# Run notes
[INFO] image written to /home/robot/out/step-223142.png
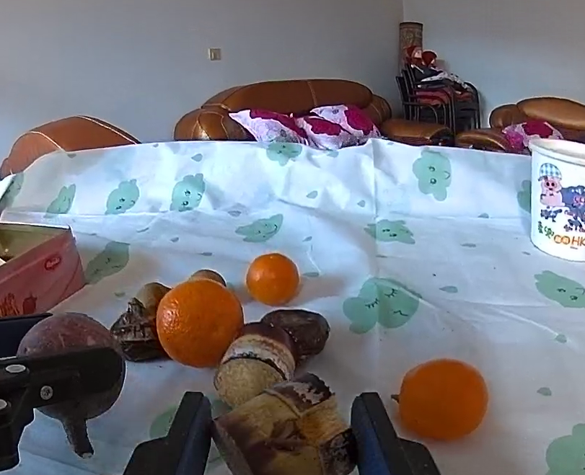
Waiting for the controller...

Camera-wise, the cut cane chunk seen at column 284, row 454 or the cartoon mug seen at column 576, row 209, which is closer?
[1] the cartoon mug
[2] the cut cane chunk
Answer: 2
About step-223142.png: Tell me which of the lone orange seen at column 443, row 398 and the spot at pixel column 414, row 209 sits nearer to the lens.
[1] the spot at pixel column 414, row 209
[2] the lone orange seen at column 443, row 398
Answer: 2
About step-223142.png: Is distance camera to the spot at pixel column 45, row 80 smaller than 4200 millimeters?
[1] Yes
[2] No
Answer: 1
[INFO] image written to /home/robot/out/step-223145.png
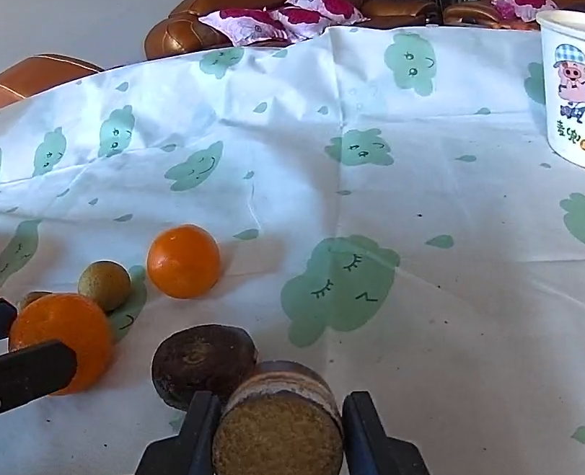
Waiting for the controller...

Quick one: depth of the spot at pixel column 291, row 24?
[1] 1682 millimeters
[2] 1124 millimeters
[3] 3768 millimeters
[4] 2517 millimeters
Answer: 4
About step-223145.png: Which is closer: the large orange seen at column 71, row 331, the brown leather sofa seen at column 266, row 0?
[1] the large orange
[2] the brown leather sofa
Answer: 1
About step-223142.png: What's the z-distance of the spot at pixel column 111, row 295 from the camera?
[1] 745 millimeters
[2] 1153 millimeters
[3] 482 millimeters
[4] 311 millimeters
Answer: 4
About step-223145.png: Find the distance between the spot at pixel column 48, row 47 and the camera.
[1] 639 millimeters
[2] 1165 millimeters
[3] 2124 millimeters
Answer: 3
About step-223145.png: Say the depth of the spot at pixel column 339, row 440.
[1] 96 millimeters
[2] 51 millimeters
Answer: 1
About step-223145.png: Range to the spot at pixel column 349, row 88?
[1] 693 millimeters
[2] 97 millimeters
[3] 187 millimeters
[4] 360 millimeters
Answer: 4
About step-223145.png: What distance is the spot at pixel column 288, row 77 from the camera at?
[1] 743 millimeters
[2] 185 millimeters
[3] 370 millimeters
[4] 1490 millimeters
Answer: 3
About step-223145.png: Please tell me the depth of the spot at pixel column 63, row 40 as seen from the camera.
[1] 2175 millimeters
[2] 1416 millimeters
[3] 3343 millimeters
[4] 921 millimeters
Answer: 1
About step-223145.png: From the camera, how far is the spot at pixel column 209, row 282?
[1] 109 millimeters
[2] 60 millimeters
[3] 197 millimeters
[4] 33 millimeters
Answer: 3
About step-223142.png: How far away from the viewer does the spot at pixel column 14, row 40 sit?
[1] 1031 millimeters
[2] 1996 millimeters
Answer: 2
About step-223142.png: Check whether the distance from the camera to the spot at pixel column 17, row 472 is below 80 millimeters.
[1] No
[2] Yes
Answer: 1
